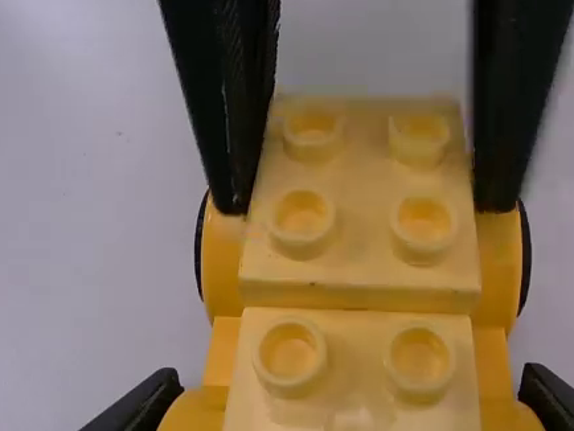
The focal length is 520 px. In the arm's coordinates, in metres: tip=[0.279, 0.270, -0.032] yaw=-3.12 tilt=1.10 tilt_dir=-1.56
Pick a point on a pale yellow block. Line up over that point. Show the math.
Pale yellow block: pixel (336, 405)
Going straight down, the gripper lands at: (351, 397)
Gap right in the image ≈ -0.002 m
Gap up in the image ≈ -0.010 m
Image right, in the arm's axes = (cos(yaw), sin(yaw)) = (cos(-3.12), sin(-3.12)) = (-1.000, -0.022)
Image up, in the arm's axes = (-sin(yaw), cos(yaw)) = (0.022, -1.000)
Move = gap right * image right + gap up * image up = -0.002 * (-1.000, -0.022) + (-0.010) * (0.022, -1.000) = (0.002, 0.010) m
Goal = tip + move = (0.279, 0.270) + (0.002, 0.010) = (0.281, 0.280) m
Length of the move = sqrt(0.002^2 + 0.010^2) = 0.010 m
Already lined up (within 0.02 m)? 0.010 < 0.02, so yes
